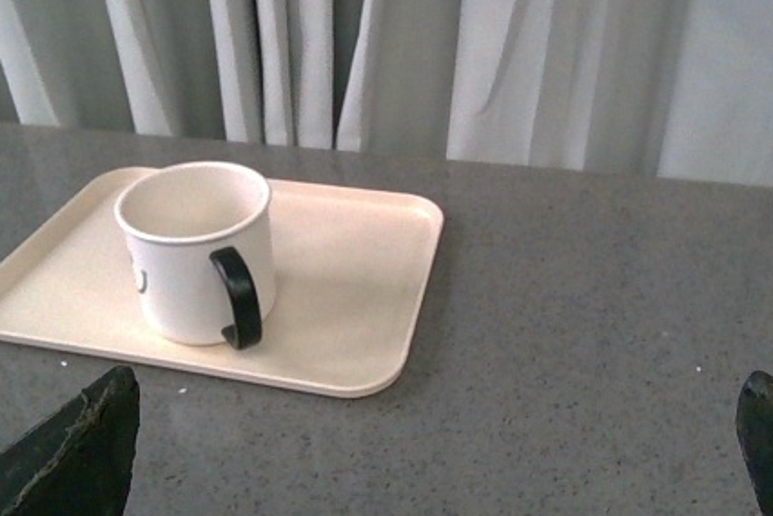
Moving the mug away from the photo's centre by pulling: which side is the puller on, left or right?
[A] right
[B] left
B
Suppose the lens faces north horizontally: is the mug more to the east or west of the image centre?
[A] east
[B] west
B
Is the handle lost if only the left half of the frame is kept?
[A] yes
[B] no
B
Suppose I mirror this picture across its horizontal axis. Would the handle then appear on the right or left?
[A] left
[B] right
A
